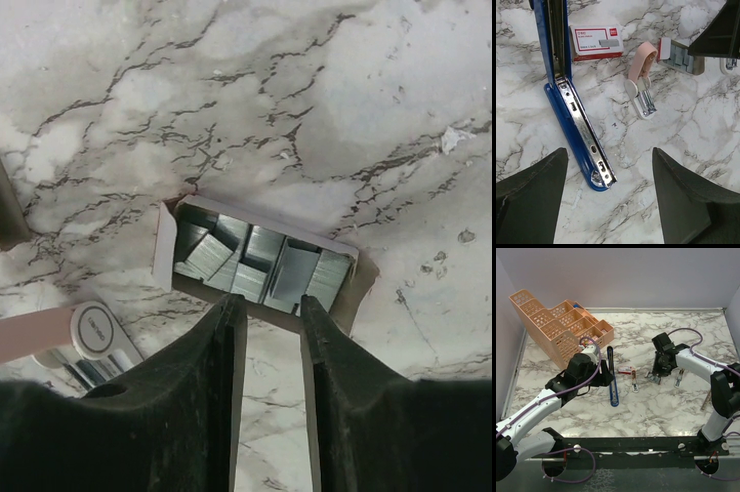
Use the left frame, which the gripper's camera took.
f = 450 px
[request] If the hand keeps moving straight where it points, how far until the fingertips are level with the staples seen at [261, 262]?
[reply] 2.5 cm.
